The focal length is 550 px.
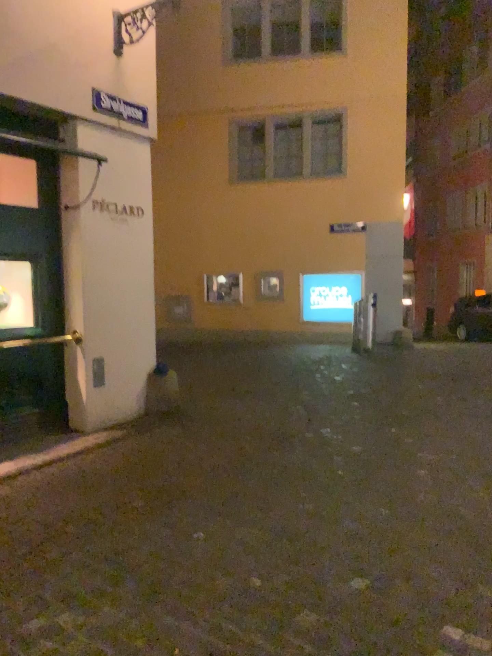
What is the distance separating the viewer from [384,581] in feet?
8.63

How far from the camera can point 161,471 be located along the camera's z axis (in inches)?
168

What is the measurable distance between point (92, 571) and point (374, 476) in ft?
6.90

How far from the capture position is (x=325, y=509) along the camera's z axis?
3.46m

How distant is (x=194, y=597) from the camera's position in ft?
8.37

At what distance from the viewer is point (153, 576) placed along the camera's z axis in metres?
2.75

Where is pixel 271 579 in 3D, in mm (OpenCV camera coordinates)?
(131, 1267, 2684)

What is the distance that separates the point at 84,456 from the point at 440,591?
10.0ft

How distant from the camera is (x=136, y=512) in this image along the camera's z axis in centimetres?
352

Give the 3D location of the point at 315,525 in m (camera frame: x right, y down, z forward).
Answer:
(0.42, 1.22, 3.26)

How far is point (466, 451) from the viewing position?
14.7ft

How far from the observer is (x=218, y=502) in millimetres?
3648

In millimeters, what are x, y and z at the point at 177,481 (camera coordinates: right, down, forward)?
(-504, 1189, 4043)

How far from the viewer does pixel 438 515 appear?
3.33 m
